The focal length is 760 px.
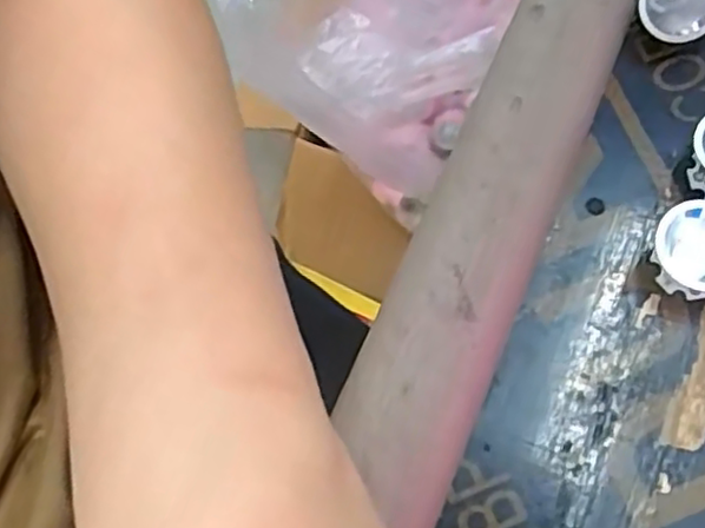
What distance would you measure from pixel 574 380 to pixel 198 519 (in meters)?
0.095

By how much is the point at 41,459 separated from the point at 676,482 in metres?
0.196

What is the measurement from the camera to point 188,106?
22.2 cm

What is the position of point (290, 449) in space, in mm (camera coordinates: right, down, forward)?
(-11, 36, 155)

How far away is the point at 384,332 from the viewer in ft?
0.625

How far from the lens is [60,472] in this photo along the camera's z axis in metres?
0.261

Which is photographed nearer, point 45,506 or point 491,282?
point 491,282

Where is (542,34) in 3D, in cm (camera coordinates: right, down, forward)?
(5.4, -6.5, 20.7)

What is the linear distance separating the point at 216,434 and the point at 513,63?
0.124 meters

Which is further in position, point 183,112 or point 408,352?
point 183,112

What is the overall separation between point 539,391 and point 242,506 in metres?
0.080

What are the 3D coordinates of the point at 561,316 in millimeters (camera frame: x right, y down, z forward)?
(55, 14, 194)

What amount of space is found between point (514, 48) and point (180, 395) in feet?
0.416

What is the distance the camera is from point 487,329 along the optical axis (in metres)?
0.189

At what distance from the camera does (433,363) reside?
0.186 m

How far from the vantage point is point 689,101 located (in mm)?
204

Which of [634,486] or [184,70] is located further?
[184,70]

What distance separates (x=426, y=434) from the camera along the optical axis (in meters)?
0.182

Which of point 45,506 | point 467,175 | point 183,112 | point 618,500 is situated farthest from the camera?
point 45,506

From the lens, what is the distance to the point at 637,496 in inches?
7.01

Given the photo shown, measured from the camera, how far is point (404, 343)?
0.188 meters

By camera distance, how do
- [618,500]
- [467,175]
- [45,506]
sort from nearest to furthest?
[618,500] → [467,175] → [45,506]

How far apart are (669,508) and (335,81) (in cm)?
47.1
